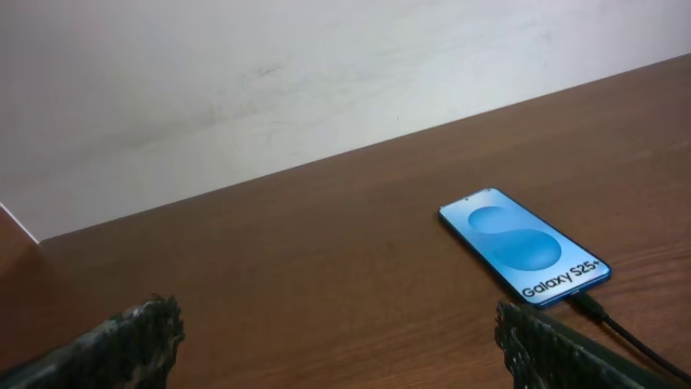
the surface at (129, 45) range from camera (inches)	20.1
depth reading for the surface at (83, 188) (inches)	23.9
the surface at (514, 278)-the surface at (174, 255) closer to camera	surface at (514, 278)
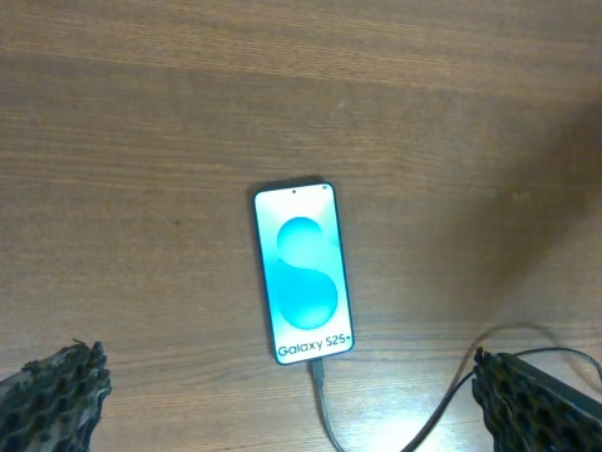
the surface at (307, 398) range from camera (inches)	14.9
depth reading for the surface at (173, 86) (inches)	13.6
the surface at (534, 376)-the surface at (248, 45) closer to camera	surface at (534, 376)
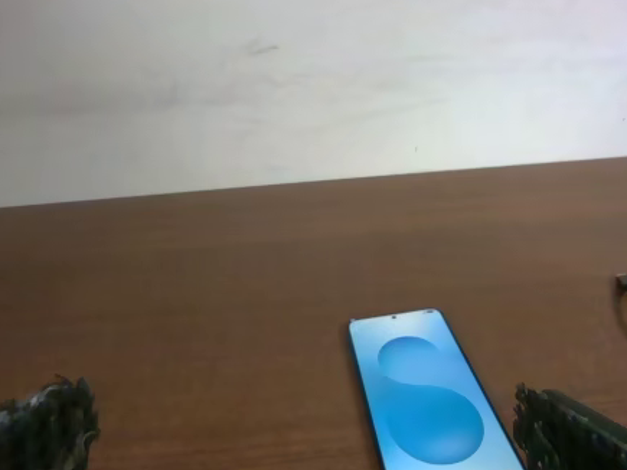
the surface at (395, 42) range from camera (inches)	21.3
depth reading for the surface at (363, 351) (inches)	13.2
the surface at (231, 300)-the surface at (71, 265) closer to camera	surface at (231, 300)
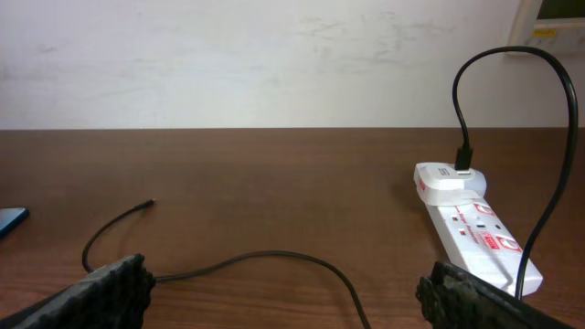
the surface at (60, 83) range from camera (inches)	24.4
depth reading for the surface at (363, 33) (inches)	20.7
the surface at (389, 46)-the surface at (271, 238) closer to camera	surface at (271, 238)
